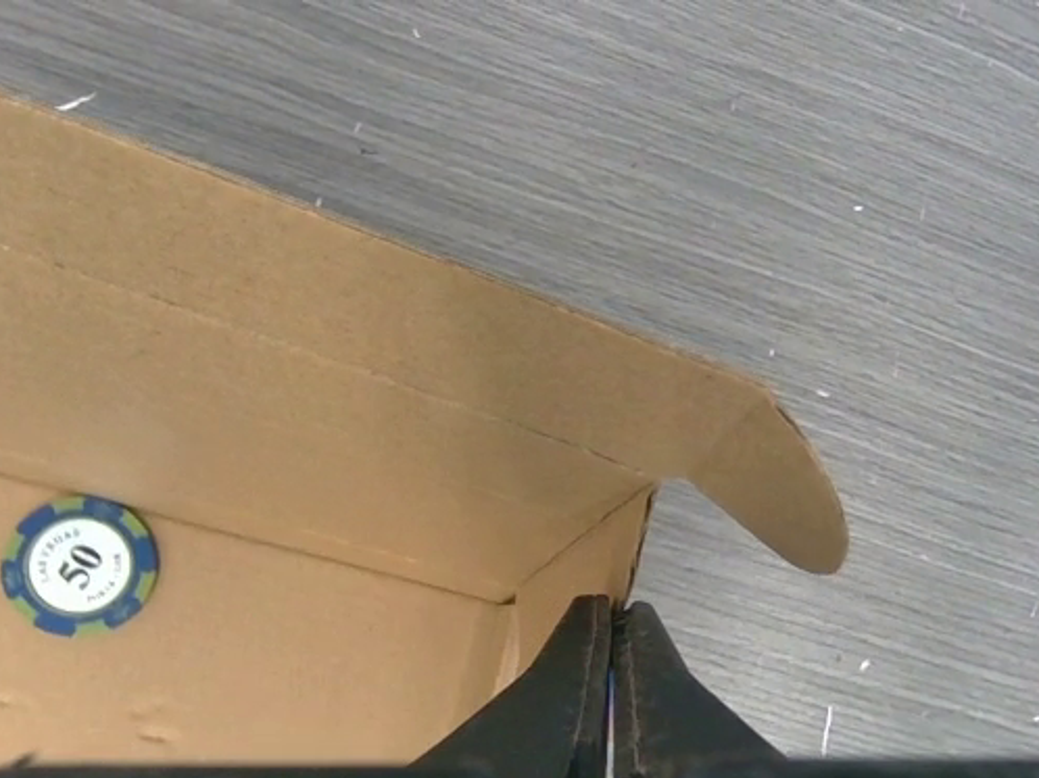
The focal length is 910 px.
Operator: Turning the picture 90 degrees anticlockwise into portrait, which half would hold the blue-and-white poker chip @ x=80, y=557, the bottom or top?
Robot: Bottom
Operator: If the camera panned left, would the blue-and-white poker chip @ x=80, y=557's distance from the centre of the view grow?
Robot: No
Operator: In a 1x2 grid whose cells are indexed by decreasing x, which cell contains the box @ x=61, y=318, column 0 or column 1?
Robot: Column 1
